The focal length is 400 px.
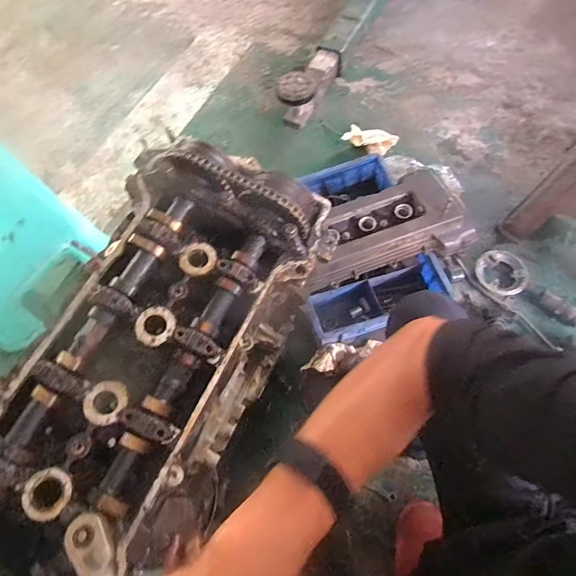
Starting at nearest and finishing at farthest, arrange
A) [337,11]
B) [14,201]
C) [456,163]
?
1. [14,201]
2. [456,163]
3. [337,11]

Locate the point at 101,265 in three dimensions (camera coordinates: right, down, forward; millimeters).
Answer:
(-202, -24, 431)

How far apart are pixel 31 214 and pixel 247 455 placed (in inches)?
27.22

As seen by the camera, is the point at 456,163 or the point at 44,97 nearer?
the point at 456,163

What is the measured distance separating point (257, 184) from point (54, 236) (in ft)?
2.230

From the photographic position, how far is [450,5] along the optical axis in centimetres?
138.2

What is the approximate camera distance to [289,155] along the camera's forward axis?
4.578 ft

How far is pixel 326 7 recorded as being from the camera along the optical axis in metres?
1.316

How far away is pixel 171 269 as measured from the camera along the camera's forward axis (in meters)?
0.436

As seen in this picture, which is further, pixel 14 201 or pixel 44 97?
pixel 44 97

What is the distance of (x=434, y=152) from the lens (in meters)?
1.166

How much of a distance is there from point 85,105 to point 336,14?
0.886 metres

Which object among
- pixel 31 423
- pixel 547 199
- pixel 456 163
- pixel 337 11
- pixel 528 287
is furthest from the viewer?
pixel 337 11

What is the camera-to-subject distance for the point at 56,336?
0.400m

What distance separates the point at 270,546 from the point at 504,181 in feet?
4.003

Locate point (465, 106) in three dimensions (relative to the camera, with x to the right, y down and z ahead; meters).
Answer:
(0.548, -0.560, 1.229)

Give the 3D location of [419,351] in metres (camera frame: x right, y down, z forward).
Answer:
(0.098, 0.047, 0.295)

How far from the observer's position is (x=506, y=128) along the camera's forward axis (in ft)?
3.766

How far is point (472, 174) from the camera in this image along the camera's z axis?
1.077 metres

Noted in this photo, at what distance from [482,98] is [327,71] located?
48.2cm

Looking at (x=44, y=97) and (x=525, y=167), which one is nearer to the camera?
(x=525, y=167)

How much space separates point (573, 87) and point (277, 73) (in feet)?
3.011

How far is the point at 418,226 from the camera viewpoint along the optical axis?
0.862m
